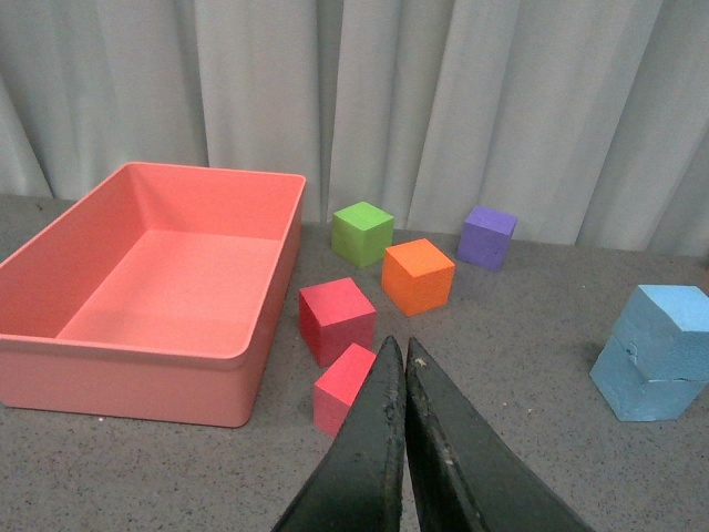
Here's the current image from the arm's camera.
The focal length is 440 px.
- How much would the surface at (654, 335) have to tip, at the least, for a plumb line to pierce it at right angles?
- 89°
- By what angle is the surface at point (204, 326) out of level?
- 0°
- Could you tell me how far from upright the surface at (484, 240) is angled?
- 3°
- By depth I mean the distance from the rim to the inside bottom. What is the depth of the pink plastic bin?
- 10.1 cm
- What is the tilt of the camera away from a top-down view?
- 56°
